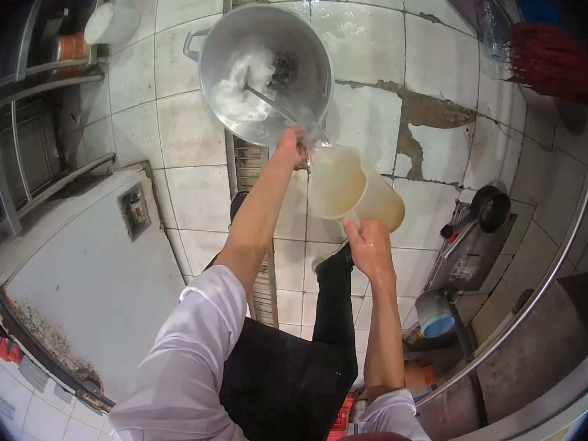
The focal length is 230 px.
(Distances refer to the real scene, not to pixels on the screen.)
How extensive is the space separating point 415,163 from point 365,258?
1.763 feet

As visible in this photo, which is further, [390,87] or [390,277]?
[390,87]

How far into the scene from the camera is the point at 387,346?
0.319 metres

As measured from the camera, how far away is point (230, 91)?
0.629m

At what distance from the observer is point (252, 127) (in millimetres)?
683

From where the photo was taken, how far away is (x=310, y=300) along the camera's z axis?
1.093 metres

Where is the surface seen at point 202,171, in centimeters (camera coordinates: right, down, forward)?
(-35.8, -19.4, 82.8)

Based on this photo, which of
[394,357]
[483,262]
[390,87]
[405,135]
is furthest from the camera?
[483,262]

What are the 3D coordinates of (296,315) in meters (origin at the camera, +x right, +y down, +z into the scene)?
(0.014, 0.514, 1.156)

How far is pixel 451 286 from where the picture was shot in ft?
3.003

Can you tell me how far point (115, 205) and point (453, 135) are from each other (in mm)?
1212

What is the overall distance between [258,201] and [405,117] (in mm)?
572

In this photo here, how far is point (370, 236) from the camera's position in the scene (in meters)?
0.349

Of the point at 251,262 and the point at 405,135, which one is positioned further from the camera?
the point at 405,135

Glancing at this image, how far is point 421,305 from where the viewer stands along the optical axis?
0.945 m

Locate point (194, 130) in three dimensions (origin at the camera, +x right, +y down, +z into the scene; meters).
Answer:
(-0.371, -0.341, 0.742)

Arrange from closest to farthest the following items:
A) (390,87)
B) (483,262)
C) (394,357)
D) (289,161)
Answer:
1. (394,357)
2. (289,161)
3. (390,87)
4. (483,262)

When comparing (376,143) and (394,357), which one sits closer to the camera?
(394,357)

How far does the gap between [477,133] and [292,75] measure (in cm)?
68.6

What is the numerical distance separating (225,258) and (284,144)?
0.317m

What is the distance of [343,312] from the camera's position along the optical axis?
63.0cm

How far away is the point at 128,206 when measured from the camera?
2.221 ft

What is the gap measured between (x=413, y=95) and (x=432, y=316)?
95.0 cm
